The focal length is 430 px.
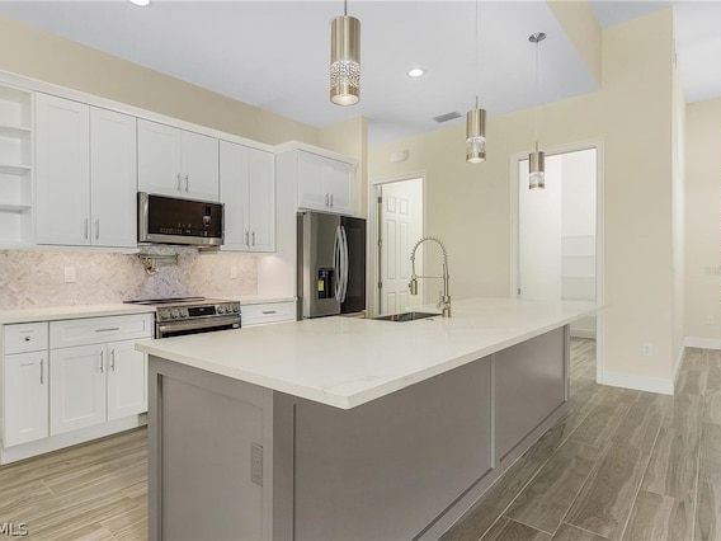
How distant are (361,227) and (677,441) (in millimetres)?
3173

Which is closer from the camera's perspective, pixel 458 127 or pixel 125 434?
pixel 125 434

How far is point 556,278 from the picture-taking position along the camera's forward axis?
729 centimetres

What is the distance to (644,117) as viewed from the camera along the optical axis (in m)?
4.06

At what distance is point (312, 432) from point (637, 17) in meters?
4.76

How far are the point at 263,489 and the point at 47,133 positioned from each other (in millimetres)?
2865

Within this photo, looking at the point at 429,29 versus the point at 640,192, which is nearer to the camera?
the point at 429,29

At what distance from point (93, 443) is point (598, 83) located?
5.22m

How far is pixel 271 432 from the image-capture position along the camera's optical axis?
1.21 meters

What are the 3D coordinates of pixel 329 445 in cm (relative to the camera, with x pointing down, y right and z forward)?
(57, -10, 139)

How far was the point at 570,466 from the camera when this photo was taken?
2.55 metres

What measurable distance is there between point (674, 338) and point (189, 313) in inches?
174

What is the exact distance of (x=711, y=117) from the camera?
5956mm

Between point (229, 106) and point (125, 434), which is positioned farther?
point (229, 106)

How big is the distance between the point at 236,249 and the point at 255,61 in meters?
1.65

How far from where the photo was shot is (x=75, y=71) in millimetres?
3272

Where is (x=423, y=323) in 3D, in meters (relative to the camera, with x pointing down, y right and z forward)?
(0.28, 0.33, 2.26)

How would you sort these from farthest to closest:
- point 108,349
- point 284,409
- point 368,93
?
point 368,93
point 108,349
point 284,409

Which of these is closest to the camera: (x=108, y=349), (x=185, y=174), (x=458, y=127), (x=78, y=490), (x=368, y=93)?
(x=78, y=490)

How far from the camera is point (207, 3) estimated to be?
2.80 meters

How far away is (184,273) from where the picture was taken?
3.93 m

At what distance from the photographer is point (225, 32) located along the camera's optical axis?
315 cm

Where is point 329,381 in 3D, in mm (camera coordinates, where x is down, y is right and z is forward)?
(290, -83, 1114)
